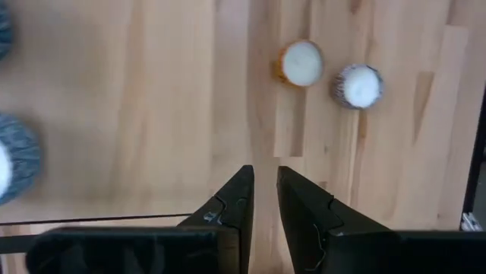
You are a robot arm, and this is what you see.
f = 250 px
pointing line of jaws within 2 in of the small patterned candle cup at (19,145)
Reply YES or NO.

NO.

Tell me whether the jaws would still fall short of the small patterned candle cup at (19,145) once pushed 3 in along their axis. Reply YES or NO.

NO.

